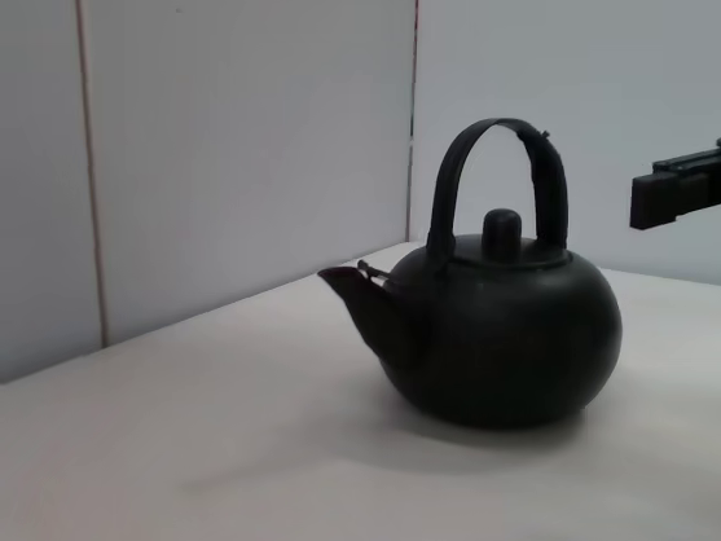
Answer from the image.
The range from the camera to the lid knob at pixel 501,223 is 16.1 inches.
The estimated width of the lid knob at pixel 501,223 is 0.8 inches.
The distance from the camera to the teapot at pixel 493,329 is 14.9 inches.
